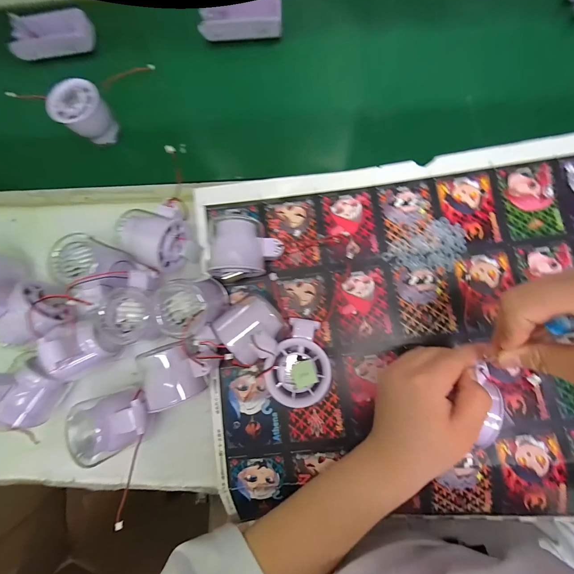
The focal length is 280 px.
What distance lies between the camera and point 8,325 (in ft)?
0.953

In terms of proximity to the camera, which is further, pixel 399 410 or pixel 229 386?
pixel 229 386

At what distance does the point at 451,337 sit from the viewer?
29.4cm

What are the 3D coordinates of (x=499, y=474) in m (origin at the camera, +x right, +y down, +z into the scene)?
(0.205, 0.180, 0.268)

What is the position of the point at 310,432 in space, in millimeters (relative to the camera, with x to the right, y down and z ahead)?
(25, 152, 293)

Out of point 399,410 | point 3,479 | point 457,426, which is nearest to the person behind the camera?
point 457,426

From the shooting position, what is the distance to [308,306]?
313 mm

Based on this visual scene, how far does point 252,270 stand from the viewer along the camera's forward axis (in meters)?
0.288

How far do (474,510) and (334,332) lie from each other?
220 millimetres

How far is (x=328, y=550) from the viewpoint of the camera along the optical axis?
237mm

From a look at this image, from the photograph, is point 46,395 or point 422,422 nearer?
point 422,422

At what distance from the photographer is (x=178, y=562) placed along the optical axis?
259mm

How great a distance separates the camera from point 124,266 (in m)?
0.296

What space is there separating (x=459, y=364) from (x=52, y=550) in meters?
0.827

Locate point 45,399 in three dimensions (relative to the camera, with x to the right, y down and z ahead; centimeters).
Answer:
(-25.4, 11.8, 29.6)

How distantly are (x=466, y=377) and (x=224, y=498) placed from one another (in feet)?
0.887

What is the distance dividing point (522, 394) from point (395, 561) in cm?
19.5

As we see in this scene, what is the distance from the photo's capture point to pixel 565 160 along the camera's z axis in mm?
303

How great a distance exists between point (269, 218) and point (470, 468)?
1.082 feet

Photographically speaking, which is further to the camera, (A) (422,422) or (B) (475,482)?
(B) (475,482)

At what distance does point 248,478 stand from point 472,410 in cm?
22.6

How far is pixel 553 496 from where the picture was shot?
0.871 feet

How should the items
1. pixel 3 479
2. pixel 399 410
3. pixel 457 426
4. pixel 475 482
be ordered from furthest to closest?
pixel 3 479 → pixel 475 482 → pixel 399 410 → pixel 457 426
